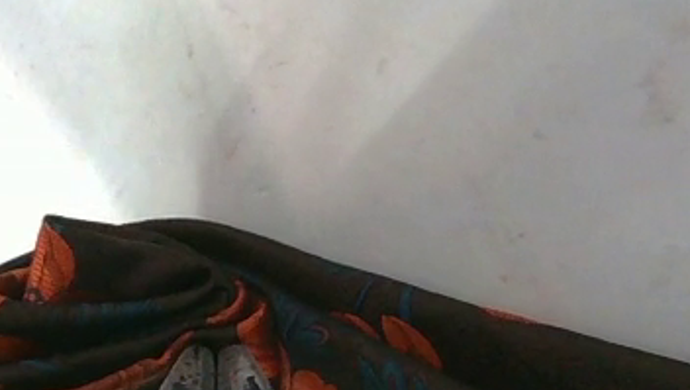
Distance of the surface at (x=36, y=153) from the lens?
About 19.7 centimeters from the camera.
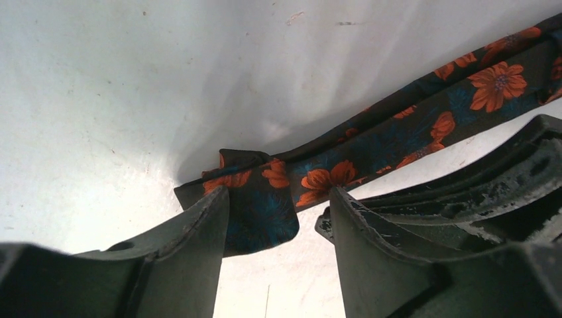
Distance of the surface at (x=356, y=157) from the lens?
About 17.9 centimeters from the camera.
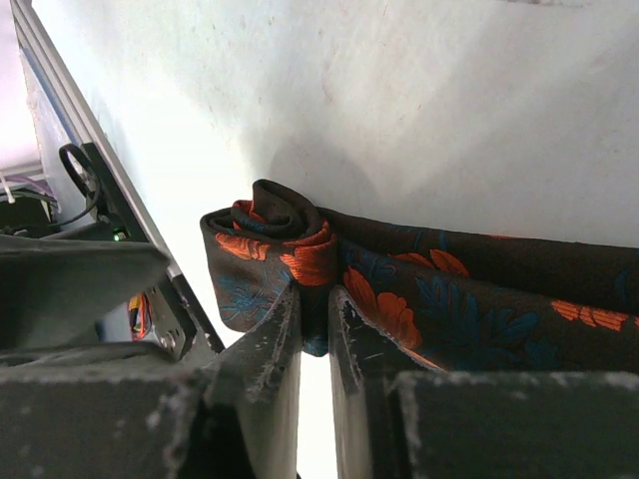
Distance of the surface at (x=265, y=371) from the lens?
About 7.6 centimeters from the camera.
